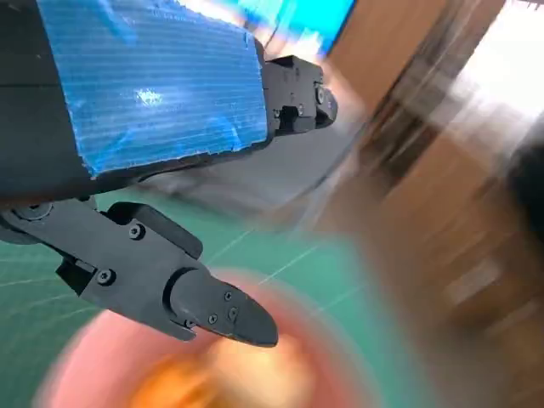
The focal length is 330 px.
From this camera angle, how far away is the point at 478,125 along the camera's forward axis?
2.198m

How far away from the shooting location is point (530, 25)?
2.064m

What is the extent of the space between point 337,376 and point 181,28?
261 millimetres

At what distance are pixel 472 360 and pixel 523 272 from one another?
51.7cm

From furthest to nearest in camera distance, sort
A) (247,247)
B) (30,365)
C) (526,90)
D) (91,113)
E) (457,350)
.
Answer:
(526,90) → (457,350) → (247,247) → (30,365) → (91,113)

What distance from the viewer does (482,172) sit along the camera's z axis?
2.046 meters

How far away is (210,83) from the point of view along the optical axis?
70 mm

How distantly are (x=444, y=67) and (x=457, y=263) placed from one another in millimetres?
1478

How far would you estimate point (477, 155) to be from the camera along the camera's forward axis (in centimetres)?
210.7

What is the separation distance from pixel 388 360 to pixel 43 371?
0.335m

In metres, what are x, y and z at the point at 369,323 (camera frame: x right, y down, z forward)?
(0.123, 0.147, 0.416)

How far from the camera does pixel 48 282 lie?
0.954ft

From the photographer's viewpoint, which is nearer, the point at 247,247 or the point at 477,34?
the point at 247,247

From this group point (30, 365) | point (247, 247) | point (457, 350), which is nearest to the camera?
point (30, 365)

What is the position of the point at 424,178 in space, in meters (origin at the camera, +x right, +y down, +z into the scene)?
(1.123, -0.199, 2.427)

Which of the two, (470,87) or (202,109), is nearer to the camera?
(202,109)

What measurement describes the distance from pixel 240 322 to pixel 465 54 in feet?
9.413

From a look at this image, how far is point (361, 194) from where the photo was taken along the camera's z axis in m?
2.502

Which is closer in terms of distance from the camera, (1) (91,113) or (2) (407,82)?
(1) (91,113)

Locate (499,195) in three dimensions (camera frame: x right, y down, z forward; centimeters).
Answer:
(131.6, -5.9, 190.2)

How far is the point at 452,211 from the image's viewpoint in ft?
7.024

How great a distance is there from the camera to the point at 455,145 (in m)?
2.270

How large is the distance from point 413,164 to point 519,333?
4.343ft
